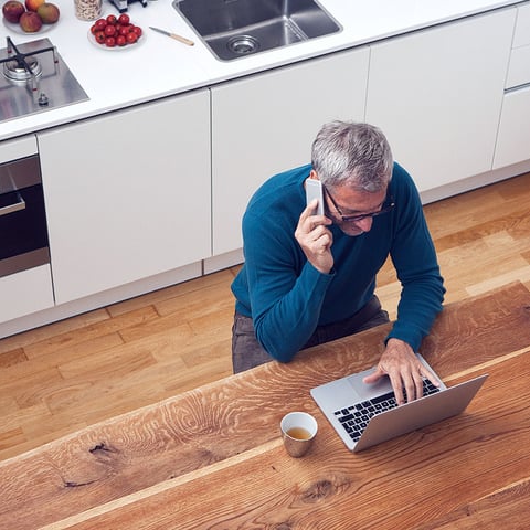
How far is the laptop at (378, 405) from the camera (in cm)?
246.3
